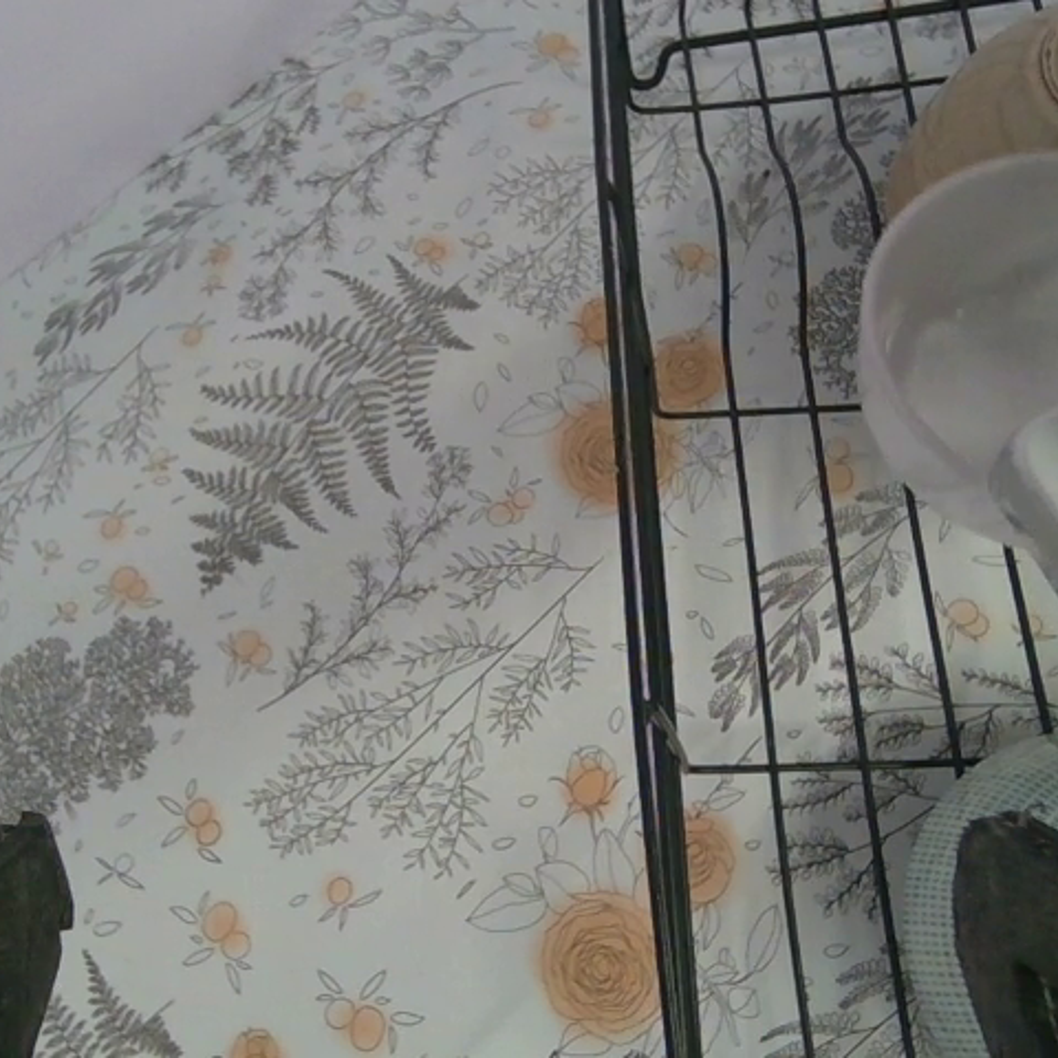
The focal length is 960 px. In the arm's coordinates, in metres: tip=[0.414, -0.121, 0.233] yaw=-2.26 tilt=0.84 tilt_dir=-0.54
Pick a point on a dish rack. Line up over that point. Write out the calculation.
Dish rack: pixel (646, 89)
Spot straight below the gripper: (624, 900)
Offset right in the picture ≈ 0.032 m
Offset up in the picture ≈ 0.323 m
Picture right, in the arm's axes = (cos(yaw), sin(yaw)) = (cos(-2.26), sin(-2.26)) = (-0.636, -0.772)
Picture up, in the arm's axes = (-sin(yaw), cos(yaw)) = (0.772, -0.636)
Move = offset right · picture right + offset up · picture up = 0.032 · (-0.636, -0.772) + 0.323 · (0.772, -0.636) = (0.229, -0.230) m
Target = tip + move = (0.414, -0.121) + (0.229, -0.230) = (0.643, -0.351) m
Distance to move = √(0.229² + (-0.230)²) = 0.325 m
Already lined up (within 0.02 m)? 0.325 ≥ 0.02, so no
